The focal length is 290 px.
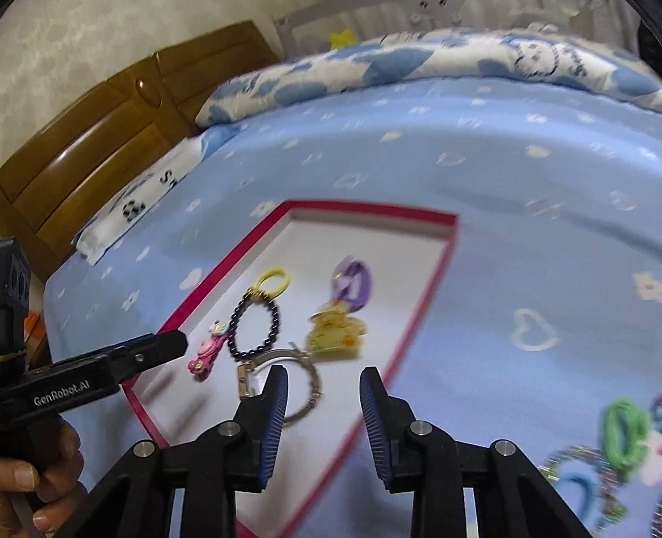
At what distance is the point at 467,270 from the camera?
0.217m

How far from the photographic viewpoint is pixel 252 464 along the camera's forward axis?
59 mm

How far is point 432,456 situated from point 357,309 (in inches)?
6.42

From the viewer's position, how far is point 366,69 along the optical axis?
2.518ft

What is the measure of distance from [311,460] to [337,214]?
0.243 meters

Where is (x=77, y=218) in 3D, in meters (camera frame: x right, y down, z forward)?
(-0.968, -0.231, 0.786)

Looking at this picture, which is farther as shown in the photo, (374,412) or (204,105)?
(204,105)

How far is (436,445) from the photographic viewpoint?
0.219ft

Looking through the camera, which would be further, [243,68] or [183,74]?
[243,68]

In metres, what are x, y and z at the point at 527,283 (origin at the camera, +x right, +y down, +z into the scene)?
(0.153, 0.007, 0.188)

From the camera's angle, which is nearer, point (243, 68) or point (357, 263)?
point (357, 263)

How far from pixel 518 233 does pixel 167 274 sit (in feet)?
1.465

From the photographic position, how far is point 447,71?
658 millimetres

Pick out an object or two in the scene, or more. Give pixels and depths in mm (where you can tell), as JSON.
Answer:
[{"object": "brown wooden headboard", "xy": [93, 146], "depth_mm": 772}, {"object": "pale textured wall", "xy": [55, 38]}]

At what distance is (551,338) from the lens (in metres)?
0.151

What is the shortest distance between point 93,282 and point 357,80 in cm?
95.3

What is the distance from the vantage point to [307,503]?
0.368ft

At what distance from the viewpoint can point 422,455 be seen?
0.065 m
